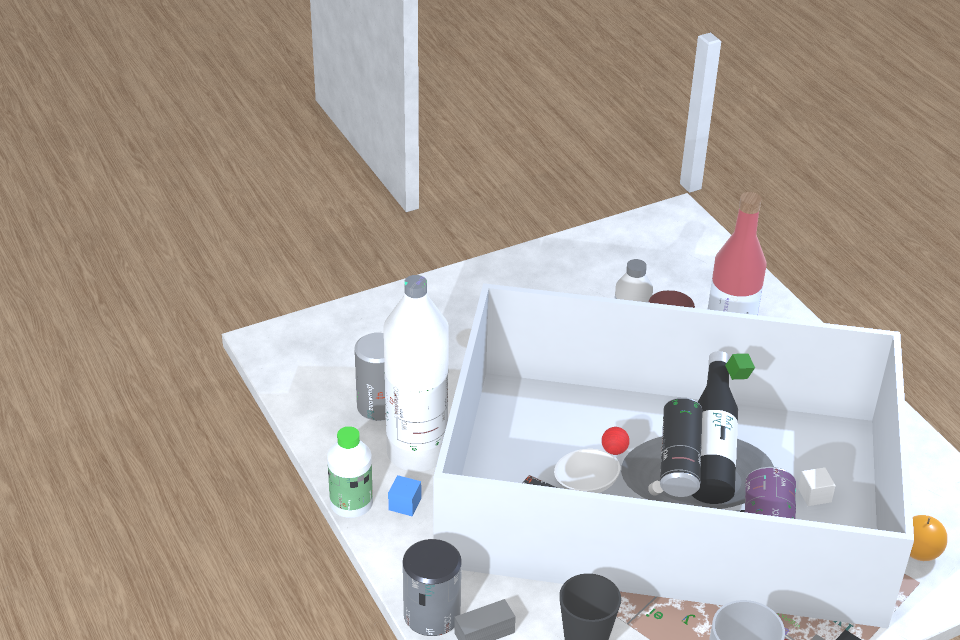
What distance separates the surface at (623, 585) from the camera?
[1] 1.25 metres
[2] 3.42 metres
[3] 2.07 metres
3
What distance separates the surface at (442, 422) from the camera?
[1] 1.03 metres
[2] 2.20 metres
2
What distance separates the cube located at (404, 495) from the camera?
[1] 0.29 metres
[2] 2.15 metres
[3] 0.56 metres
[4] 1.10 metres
2
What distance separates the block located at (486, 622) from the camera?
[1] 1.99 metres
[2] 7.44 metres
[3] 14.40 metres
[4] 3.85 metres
1
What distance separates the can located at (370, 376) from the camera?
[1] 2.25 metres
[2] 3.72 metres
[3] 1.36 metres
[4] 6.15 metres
1
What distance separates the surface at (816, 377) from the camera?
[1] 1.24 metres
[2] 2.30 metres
2
